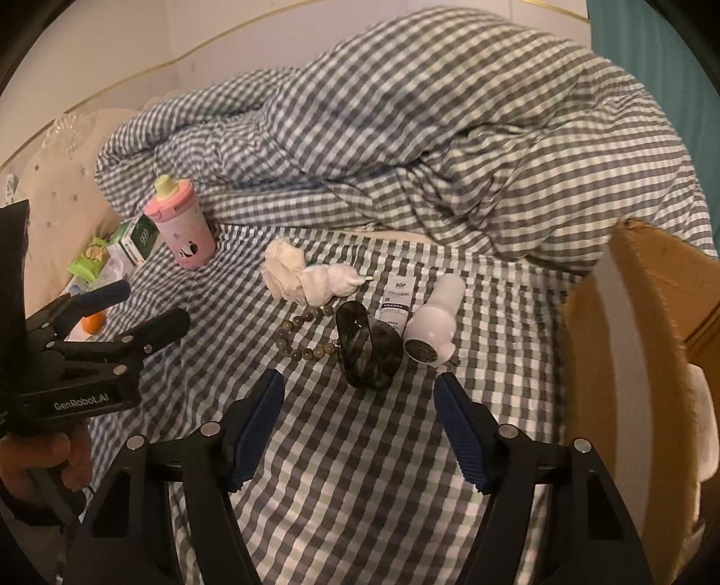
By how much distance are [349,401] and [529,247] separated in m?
0.260

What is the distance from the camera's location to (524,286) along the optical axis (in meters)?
0.287

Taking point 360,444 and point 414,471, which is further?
point 360,444

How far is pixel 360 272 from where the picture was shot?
33.6 cm

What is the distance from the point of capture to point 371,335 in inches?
8.99

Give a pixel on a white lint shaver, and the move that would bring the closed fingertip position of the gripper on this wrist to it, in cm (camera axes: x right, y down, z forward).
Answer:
(434, 320), offset (6.4, -2.1, 10.8)

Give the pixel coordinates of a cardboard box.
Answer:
(630, 360)

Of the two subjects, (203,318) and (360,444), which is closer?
(360,444)

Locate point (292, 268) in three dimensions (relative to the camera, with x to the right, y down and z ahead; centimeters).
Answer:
(-7.3, -3.6, 29.6)

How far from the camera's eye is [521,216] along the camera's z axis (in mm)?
268

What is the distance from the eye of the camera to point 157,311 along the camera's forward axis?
0.327 metres

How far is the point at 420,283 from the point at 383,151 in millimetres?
169

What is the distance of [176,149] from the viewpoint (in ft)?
1.304

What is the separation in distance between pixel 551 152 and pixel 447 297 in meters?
0.207

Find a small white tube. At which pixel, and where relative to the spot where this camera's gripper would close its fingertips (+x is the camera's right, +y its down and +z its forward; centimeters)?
(398, 297), offset (4.1, -4.1, 17.2)

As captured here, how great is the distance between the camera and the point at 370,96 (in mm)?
250

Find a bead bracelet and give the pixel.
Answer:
(306,338)

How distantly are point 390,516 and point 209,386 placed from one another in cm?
21.4

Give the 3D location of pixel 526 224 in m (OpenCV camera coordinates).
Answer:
(0.190, -0.089, 0.269)

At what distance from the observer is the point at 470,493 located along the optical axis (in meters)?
0.165

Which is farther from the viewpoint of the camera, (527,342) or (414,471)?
(527,342)
